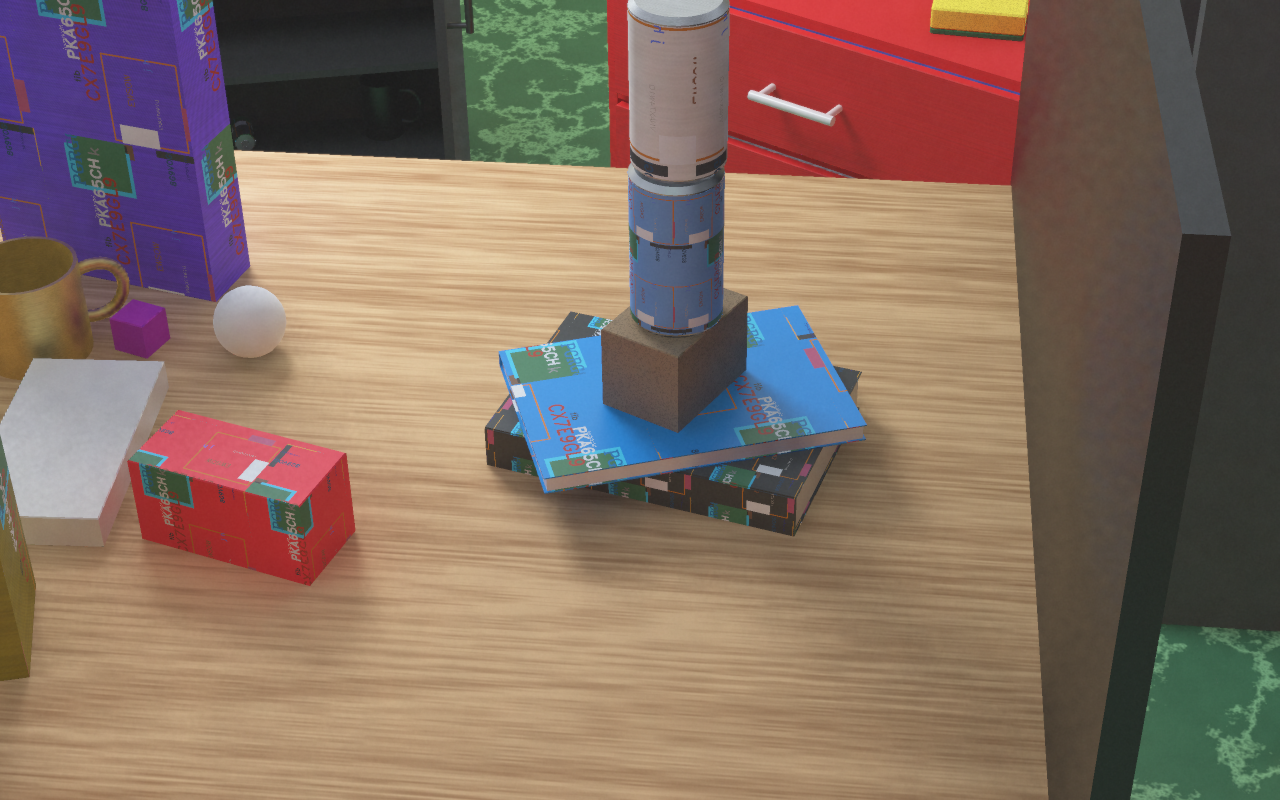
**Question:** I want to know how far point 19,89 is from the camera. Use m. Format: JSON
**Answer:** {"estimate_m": 1.67}

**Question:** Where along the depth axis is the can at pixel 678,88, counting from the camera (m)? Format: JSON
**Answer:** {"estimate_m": 1.36}

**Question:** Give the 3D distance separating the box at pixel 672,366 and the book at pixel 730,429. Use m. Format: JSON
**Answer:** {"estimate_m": 0.07}

